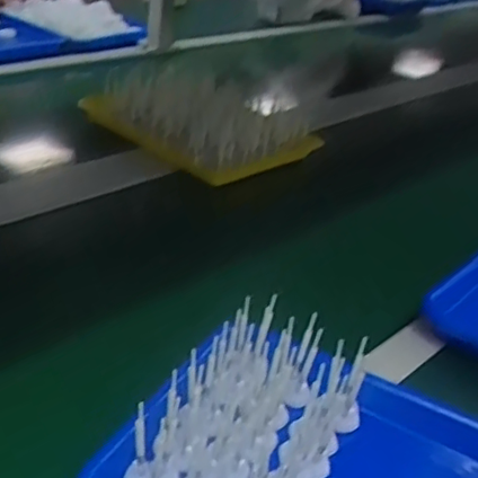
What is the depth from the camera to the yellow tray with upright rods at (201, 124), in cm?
104.0
